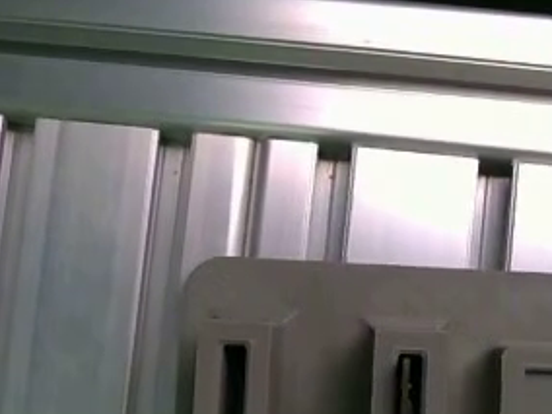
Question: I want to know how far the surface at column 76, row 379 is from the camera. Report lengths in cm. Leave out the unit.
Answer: 18.6

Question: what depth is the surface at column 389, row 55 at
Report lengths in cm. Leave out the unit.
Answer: 19.0

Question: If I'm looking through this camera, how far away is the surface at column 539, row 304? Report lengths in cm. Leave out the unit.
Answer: 17.5

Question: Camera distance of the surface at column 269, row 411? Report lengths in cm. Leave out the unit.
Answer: 15.7

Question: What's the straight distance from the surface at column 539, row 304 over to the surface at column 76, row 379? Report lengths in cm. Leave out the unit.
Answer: 11.1

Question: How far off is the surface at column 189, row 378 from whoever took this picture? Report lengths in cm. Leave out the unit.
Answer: 18.2

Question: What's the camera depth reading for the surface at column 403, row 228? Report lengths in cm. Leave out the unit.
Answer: 18.5

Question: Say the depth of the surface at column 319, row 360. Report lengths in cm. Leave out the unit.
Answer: 17.8

